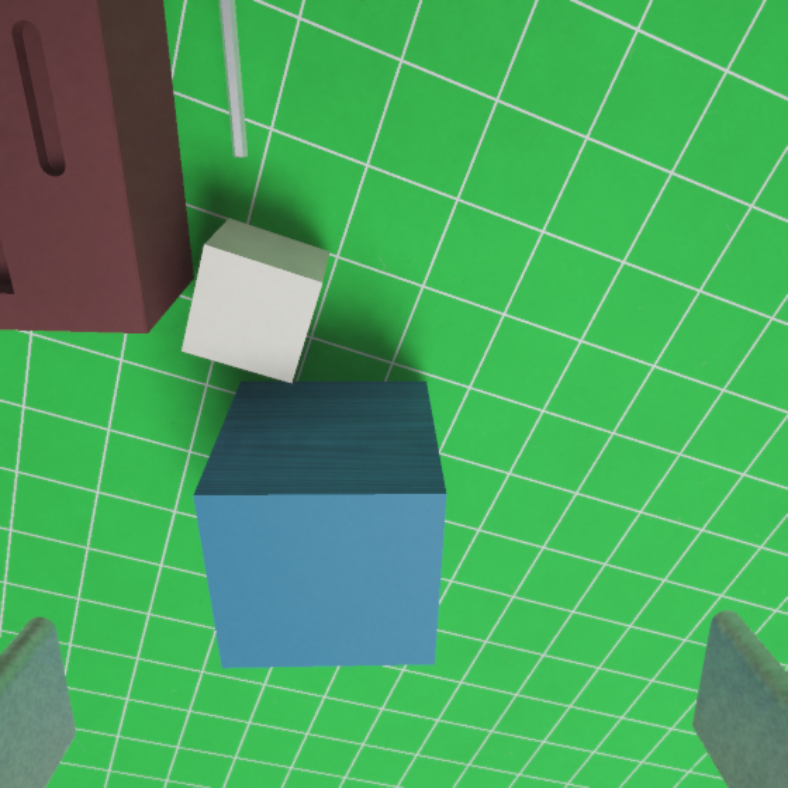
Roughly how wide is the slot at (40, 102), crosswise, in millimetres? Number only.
5
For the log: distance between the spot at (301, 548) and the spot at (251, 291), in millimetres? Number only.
68
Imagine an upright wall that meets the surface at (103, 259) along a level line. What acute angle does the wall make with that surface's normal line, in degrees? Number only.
0
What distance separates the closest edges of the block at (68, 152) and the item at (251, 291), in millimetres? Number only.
6
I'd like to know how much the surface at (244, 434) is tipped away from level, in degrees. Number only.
90
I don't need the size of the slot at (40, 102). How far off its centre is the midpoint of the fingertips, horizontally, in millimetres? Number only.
100
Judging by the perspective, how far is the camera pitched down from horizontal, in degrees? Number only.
62
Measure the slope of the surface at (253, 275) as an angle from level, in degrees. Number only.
0
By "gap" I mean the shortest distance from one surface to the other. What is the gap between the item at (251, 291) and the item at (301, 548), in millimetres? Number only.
15
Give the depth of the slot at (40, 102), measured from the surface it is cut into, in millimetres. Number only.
4
